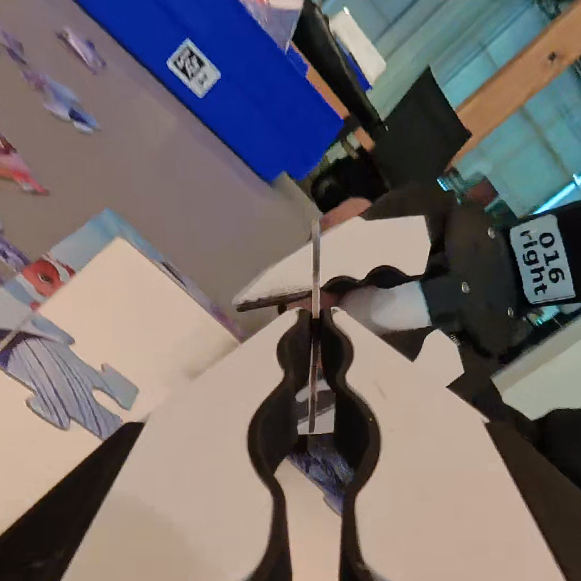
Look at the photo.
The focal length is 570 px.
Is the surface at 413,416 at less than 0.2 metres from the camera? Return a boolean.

true

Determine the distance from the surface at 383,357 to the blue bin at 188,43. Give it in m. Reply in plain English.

Taking depth into account, the surface at 383,357 and the blue bin at 188,43 are 0.517 metres apart.

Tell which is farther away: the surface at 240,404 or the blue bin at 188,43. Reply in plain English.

Looking at the surface at 240,404 and the blue bin at 188,43, the one further back is the blue bin at 188,43.

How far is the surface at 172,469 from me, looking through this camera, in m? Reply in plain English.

The estimated depth of the surface at 172,469 from the camera is 0.085 metres.

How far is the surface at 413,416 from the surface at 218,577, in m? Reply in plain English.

A string stretched from the surface at 413,416 to the surface at 218,577 would measure 0.043 metres.

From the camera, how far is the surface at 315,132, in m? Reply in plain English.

From the viewpoint of this photo, the surface at 315,132 is 0.616 metres away.

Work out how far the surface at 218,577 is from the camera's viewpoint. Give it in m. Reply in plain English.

The surface at 218,577 sits 0.067 metres from the camera.

